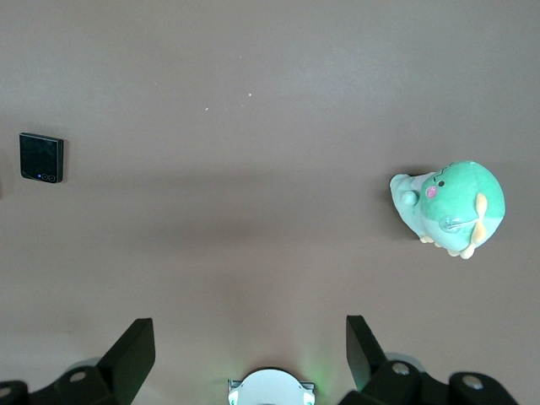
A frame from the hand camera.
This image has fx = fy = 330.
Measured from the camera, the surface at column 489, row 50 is 52.4 cm away.
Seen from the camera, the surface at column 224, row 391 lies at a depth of 72.7 cm.
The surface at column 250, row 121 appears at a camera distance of 57.5 cm.
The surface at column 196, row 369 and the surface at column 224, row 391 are 8.1 cm apart.
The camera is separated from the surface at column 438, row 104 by 54.9 cm.
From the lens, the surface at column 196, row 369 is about 71.6 cm away.
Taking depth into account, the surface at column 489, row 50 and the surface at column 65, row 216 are 81.7 cm apart.
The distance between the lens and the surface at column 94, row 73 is 56.8 cm.
